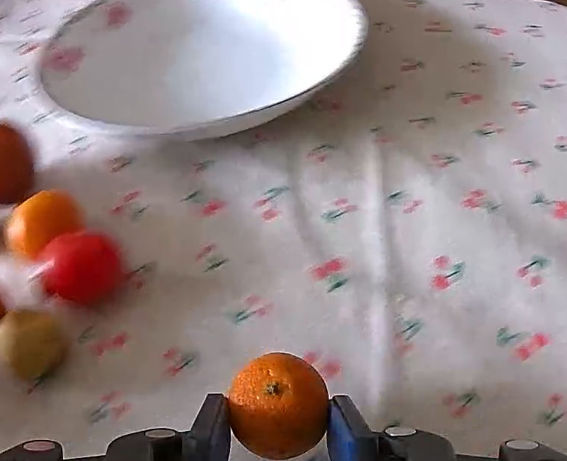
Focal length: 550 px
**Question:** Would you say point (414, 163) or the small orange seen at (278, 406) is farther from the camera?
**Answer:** Point (414, 163).

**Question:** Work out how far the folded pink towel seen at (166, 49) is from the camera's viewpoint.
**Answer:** I don't see the folded pink towel anywhere in the frame.

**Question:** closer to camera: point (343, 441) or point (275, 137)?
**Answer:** Going with point (343, 441).

